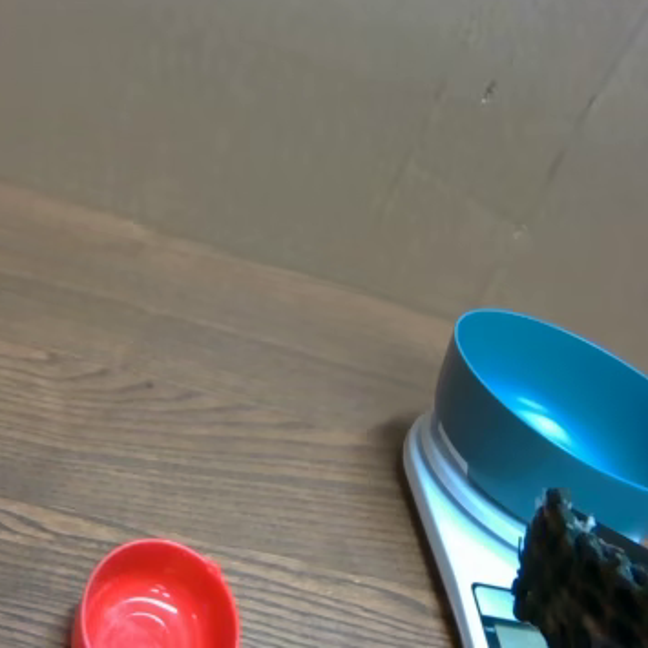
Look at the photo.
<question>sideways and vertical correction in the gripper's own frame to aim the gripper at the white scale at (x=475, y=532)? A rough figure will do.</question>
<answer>right 13 cm, then down 18 cm</answer>
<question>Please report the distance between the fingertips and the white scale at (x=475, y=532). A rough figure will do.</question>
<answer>29 cm</answer>
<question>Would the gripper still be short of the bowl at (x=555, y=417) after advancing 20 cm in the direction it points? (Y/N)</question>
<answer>Y</answer>
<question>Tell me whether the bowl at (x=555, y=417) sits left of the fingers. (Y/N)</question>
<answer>N</answer>
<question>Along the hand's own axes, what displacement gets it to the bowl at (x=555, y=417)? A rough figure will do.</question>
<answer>right 22 cm, then down 18 cm, then forward 28 cm</answer>
